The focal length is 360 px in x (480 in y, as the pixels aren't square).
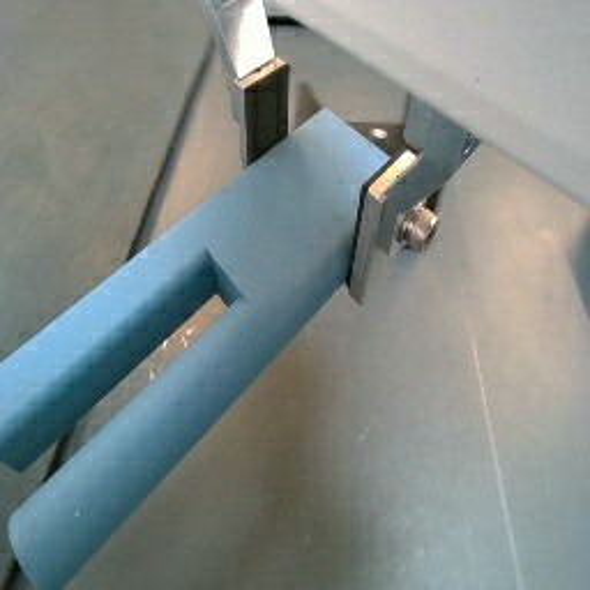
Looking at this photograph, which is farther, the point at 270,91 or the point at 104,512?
the point at 270,91

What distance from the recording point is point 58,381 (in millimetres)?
107

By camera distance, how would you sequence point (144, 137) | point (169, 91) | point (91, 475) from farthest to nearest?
point (169, 91), point (144, 137), point (91, 475)

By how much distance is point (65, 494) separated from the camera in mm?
96

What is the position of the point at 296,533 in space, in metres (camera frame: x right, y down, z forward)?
(0.004, 0.093, 0.188)

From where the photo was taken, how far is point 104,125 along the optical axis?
0.290 meters

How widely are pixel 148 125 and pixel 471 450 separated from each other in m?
0.317

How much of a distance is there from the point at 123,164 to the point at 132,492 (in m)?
0.243

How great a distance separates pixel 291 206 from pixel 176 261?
0.152ft

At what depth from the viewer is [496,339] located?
0.240 m

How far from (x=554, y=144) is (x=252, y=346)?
0.291 ft

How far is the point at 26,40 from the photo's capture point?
0.872 ft

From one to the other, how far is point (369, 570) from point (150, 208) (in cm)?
25.9

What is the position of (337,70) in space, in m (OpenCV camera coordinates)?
(0.056, -0.194, 0.409)

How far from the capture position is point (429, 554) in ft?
0.597

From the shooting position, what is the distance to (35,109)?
254mm

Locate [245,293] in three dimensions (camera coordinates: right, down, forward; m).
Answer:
(-0.015, -0.001, 0.123)

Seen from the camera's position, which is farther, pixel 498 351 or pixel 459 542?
pixel 498 351

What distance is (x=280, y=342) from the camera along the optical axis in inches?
4.98

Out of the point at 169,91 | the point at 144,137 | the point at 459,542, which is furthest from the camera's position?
the point at 169,91

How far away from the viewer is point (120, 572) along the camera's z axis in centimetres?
18.1

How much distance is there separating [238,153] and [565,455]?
0.300 m

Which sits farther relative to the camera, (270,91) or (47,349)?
(270,91)
